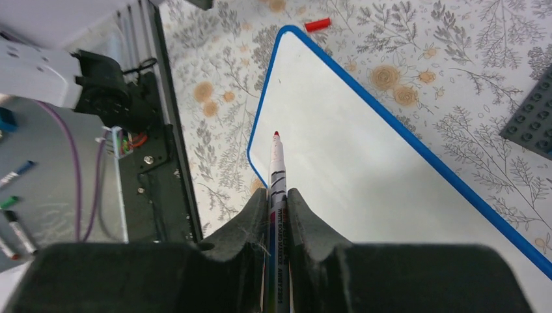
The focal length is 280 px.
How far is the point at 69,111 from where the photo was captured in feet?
1.99

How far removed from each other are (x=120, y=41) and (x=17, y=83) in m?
0.32

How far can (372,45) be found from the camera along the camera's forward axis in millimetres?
421

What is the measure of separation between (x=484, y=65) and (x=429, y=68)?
64 mm

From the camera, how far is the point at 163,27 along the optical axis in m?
0.58

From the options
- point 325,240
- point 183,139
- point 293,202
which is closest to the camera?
point 325,240

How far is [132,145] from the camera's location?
511 mm

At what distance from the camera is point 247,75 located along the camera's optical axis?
0.48 meters

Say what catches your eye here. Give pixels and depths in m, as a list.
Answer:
- marker (276,160): 0.162 m
- whiteboard (364,157): 0.234 m

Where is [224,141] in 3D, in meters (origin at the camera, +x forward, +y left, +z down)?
(0.460, 0.088, -0.029)

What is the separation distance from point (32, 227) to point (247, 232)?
26.39 inches

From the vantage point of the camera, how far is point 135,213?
47.6cm

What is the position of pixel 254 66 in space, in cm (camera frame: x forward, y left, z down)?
(48.0, 4.2, -15.8)

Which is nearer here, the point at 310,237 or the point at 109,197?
the point at 310,237

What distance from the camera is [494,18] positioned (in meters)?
0.38

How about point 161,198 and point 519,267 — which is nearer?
point 519,267

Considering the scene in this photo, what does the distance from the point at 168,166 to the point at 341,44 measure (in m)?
0.35

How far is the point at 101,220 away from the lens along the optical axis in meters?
0.50
